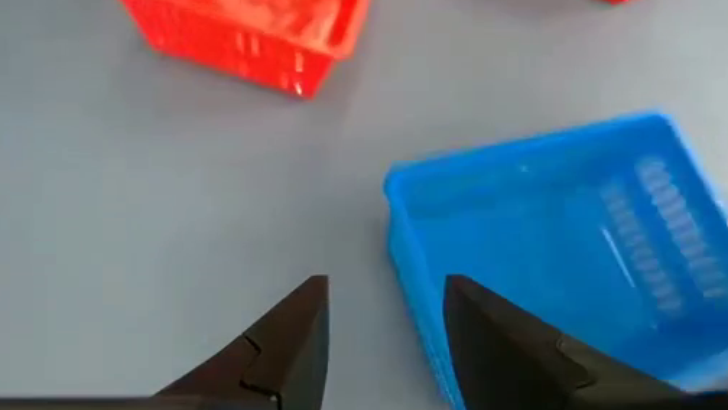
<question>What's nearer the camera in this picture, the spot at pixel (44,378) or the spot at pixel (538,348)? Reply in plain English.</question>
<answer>Of the spot at pixel (44,378) and the spot at pixel (538,348), the lower depth value goes to the spot at pixel (538,348).</answer>
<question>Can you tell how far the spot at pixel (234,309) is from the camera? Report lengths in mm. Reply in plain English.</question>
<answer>From the look of it, the spot at pixel (234,309) is 215 mm from the camera.</answer>
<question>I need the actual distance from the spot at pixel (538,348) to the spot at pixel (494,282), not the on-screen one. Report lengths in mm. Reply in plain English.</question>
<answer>Straight-line distance, the spot at pixel (538,348) to the spot at pixel (494,282): 182 mm.</answer>
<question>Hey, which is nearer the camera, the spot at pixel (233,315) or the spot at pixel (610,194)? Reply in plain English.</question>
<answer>Looking at the spot at pixel (233,315) and the spot at pixel (610,194), the camera sits closer to the spot at pixel (233,315).</answer>
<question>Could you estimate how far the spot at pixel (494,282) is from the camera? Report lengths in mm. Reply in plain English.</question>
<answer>The distance between the camera and the spot at pixel (494,282) comes out to 245 mm.</answer>
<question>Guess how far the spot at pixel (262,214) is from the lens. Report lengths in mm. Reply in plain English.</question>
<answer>The distance between the lens and the spot at pixel (262,214) is 234 mm.</answer>
